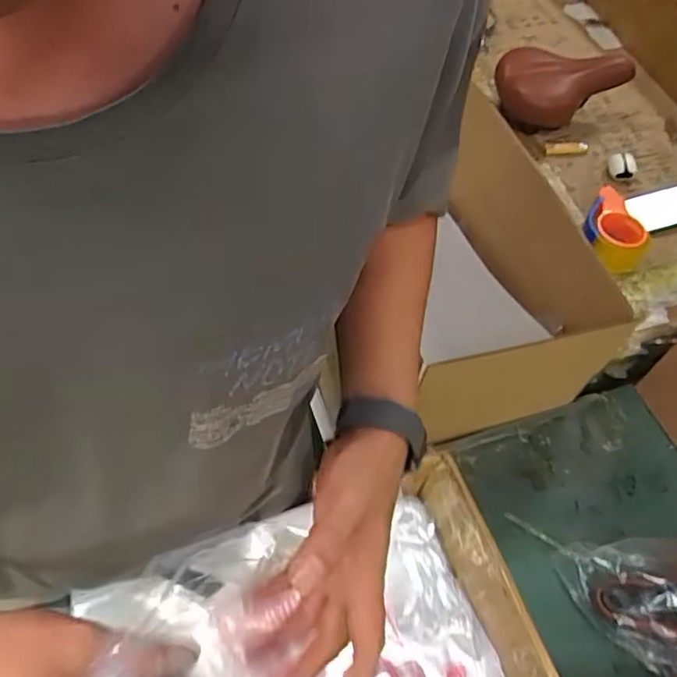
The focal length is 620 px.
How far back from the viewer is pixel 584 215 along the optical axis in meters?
1.028

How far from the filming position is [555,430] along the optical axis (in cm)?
91.4

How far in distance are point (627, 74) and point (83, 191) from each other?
1226mm

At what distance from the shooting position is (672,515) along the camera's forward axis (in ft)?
2.784

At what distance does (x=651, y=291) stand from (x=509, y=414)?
0.313m

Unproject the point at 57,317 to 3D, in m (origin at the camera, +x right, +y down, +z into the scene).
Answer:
(-0.106, -0.008, 0.232)

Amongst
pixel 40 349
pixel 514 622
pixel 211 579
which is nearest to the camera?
pixel 40 349

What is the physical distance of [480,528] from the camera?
598mm

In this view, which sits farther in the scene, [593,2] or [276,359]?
[593,2]

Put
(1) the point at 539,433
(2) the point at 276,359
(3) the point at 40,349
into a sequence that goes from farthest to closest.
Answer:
1. (1) the point at 539,433
2. (2) the point at 276,359
3. (3) the point at 40,349

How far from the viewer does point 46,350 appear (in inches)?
9.47

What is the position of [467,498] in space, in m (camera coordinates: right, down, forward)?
(0.128, 0.158, 0.612)

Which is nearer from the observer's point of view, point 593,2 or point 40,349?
point 40,349

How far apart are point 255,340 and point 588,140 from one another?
1.090 meters

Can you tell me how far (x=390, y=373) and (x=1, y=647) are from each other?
11.44 inches

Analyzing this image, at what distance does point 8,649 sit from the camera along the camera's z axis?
332 mm

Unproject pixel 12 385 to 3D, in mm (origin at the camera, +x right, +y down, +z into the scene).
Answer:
(-130, 19, 247)

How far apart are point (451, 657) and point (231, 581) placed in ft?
0.800

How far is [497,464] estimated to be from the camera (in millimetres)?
859

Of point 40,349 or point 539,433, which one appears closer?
point 40,349

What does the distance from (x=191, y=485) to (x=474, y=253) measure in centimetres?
78.7

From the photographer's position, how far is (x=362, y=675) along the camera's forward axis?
386mm

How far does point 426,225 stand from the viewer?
492 mm
